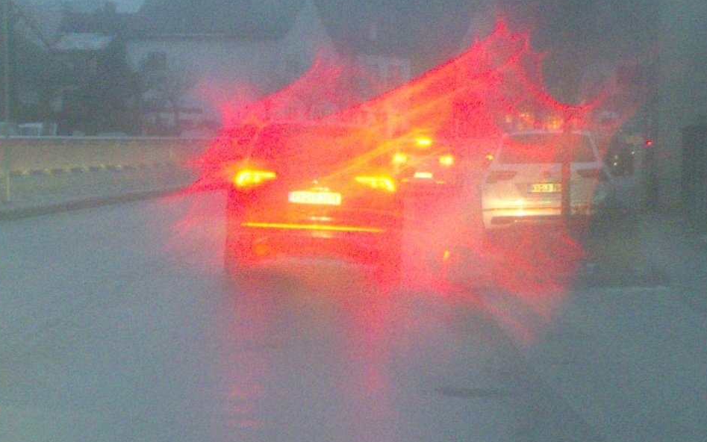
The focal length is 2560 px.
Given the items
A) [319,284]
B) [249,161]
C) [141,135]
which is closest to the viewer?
[319,284]

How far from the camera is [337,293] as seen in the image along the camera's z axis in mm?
24932

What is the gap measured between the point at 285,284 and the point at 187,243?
1067 millimetres

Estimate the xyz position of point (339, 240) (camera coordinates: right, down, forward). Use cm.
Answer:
(-14, 18, 2491)

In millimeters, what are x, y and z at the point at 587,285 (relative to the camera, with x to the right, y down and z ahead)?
(2261, 616, 24845)

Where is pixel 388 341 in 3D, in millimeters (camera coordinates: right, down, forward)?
(335, 1161, 24814)

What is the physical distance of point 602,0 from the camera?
2627 cm

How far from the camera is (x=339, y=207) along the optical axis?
81.9 ft

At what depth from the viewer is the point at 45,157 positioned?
43.4 metres

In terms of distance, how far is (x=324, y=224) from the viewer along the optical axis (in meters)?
24.9

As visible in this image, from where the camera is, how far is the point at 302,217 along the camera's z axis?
24.9 m

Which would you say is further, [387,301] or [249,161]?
[249,161]

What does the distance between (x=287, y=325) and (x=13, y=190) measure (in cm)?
1549

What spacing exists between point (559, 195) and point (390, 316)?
10.2 metres

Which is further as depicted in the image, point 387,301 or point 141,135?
point 141,135

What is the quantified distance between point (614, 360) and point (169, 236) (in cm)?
864

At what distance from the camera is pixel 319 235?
81.7ft

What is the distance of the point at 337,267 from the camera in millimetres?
24995

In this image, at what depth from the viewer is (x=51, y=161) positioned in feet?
144

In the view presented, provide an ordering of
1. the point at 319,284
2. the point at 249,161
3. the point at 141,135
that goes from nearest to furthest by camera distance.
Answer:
the point at 319,284 → the point at 249,161 → the point at 141,135

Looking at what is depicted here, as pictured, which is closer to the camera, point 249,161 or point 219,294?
point 219,294

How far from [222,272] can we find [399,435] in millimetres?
12202

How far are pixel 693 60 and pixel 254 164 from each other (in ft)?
102
